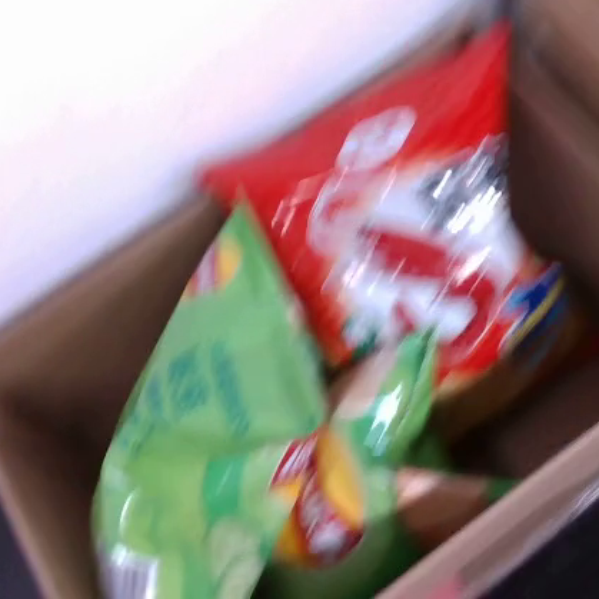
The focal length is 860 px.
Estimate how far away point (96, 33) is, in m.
0.34
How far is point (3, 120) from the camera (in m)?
0.34
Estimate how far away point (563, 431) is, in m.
0.50
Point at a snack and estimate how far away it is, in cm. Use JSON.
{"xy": [380, 199], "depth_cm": 41.1}
